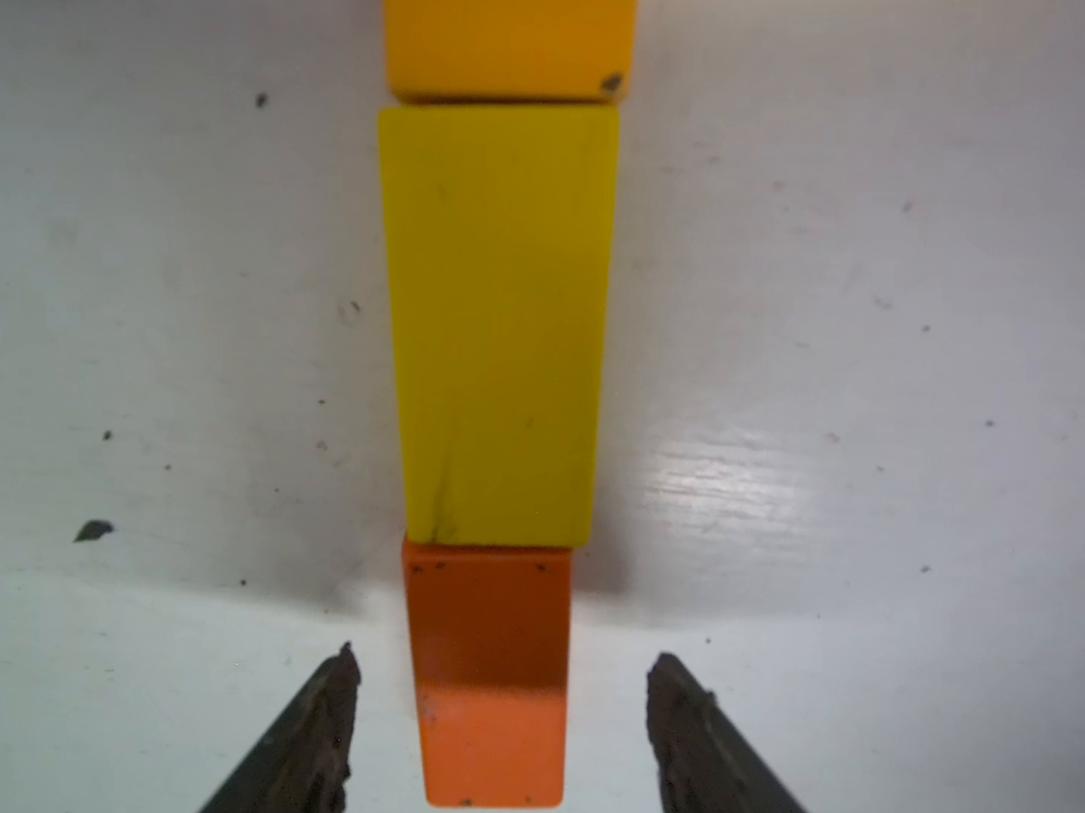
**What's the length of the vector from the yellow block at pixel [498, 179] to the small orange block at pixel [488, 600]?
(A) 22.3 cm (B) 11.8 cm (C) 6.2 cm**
C

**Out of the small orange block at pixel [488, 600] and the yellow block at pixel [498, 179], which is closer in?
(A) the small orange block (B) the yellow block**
B

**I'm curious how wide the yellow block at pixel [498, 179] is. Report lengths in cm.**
2.9 cm

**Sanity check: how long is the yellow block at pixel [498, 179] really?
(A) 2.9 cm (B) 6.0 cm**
B

